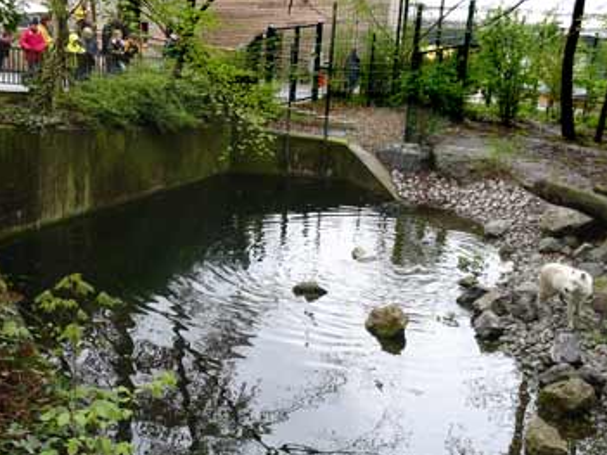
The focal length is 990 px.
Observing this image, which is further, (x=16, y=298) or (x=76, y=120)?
(x=76, y=120)

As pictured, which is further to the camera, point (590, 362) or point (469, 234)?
point (469, 234)

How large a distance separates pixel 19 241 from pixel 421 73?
9313mm

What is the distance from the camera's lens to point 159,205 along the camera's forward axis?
1424 cm

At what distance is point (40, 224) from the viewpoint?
1241 cm

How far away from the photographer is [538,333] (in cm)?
981

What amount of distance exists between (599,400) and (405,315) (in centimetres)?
224

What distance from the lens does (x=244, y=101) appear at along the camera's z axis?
11.2 meters

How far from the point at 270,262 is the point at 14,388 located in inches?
257

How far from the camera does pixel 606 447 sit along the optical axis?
7.71m

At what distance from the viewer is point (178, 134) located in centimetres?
1492

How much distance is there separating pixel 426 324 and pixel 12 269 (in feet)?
14.8

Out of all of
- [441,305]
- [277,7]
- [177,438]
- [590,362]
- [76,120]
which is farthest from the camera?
[277,7]

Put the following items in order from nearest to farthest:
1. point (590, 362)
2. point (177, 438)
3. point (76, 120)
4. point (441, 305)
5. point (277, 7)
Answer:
point (177, 438), point (590, 362), point (441, 305), point (76, 120), point (277, 7)

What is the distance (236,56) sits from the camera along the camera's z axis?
497 inches

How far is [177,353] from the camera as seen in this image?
28.4 ft

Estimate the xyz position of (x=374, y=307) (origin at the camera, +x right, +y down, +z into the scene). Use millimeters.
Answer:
(713, 823, 10354)

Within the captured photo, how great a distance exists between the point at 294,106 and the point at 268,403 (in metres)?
11.2

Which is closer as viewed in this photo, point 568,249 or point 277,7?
point 568,249

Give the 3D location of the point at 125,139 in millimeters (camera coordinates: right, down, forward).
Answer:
(-2524, -1256, 13827)

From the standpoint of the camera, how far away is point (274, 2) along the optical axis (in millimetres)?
24372

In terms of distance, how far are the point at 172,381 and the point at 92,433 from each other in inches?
41.8

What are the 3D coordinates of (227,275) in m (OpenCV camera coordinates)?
(-0.87, 0.55, 11.17)
